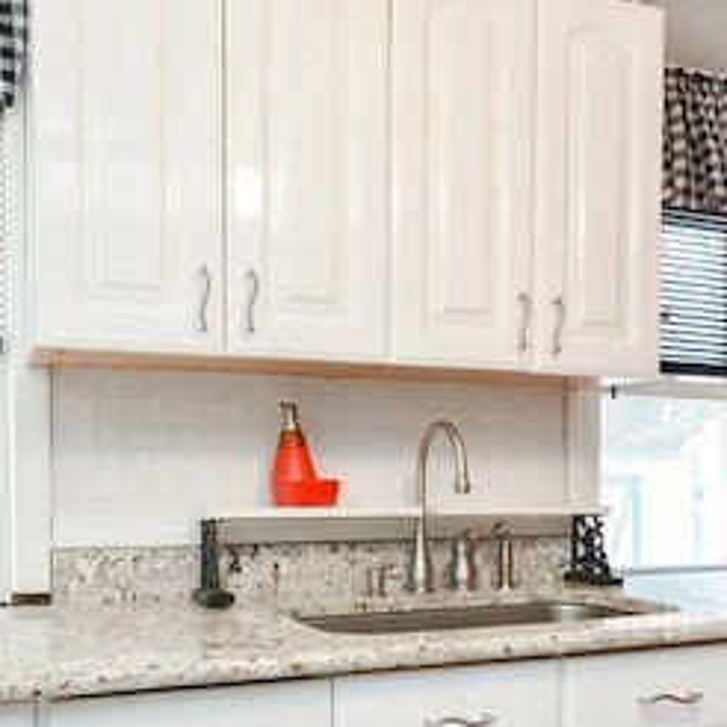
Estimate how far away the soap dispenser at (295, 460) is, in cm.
195.0
